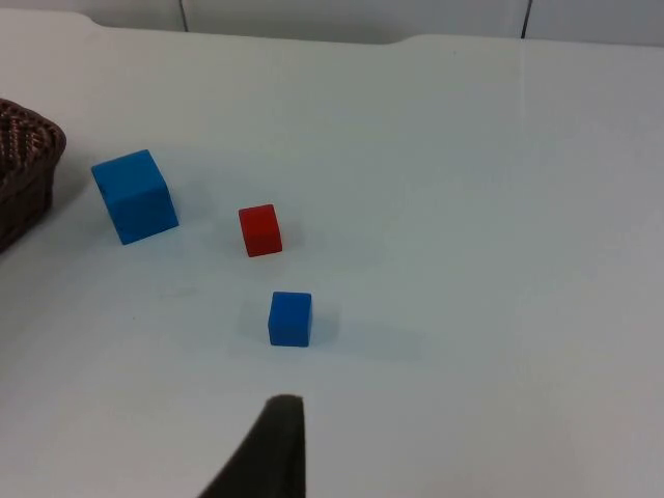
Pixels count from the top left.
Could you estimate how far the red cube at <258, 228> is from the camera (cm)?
It's 50.1 cm away.

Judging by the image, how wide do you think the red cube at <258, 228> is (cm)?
About 2.9 cm across.

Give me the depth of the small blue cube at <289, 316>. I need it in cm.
Depth: 44.4 cm.

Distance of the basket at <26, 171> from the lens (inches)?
Estimated at 19.1 in.

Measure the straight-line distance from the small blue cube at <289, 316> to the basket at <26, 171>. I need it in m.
My estimate is 0.233 m.

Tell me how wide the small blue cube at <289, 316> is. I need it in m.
It measures about 0.031 m.

